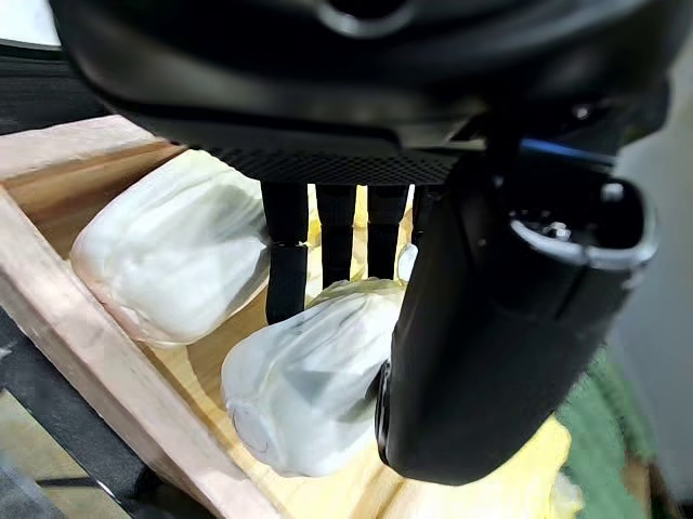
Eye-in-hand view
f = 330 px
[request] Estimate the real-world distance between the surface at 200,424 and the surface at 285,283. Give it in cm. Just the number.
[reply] 7.0
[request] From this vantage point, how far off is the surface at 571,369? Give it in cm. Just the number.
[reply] 5.1
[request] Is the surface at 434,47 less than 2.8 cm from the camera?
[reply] no
